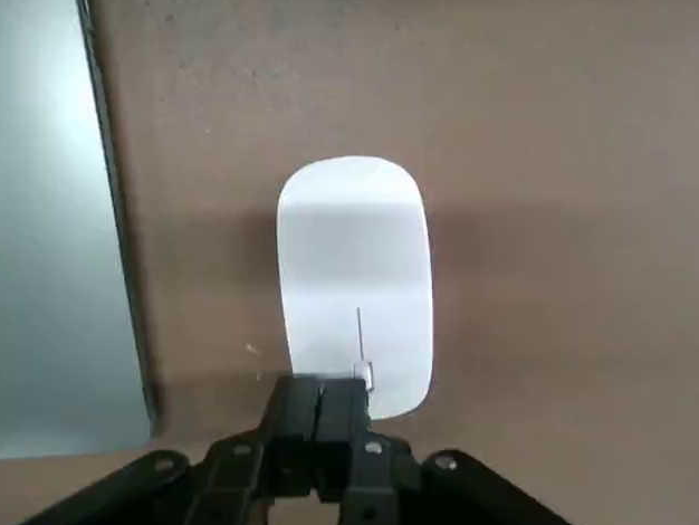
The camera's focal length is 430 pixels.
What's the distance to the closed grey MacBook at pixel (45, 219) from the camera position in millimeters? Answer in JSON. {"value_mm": 166}
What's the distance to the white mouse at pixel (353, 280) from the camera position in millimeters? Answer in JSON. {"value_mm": 170}
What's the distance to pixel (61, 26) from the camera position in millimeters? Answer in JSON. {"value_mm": 153}
